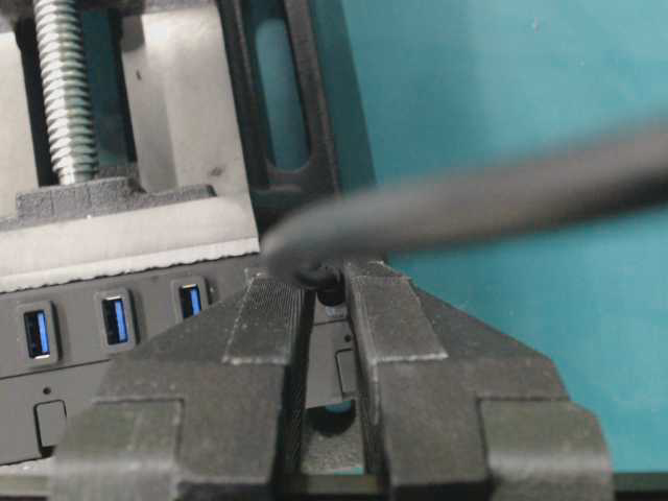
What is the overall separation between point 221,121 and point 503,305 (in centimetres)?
12.1

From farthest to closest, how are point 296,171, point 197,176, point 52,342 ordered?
point 296,171 → point 197,176 → point 52,342

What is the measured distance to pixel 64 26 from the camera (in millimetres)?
205

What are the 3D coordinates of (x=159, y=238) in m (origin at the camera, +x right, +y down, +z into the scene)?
(-0.048, -0.006, 0.189)

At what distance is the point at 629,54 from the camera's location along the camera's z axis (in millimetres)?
263

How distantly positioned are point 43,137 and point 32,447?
98 mm

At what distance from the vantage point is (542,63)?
0.853 ft

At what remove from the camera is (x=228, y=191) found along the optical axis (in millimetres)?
217

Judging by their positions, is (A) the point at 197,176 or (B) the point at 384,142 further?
(B) the point at 384,142

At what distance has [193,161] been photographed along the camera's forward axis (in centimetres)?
21.8

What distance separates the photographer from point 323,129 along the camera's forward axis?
0.24 m

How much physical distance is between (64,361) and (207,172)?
0.07 m

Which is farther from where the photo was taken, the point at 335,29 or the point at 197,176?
the point at 335,29

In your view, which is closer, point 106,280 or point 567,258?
point 106,280

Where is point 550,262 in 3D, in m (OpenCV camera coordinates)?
(0.082, 0.001, 0.253)

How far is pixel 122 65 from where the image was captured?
23.7cm

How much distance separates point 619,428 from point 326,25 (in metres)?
0.18

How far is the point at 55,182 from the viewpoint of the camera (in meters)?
0.22

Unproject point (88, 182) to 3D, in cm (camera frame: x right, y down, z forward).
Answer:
(-7.0, -2.2, 19.6)

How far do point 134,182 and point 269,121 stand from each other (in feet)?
0.23

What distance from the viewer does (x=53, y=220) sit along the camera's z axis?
19.0cm

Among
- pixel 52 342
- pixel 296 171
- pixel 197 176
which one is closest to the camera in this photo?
pixel 52 342

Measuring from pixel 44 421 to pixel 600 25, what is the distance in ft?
0.79
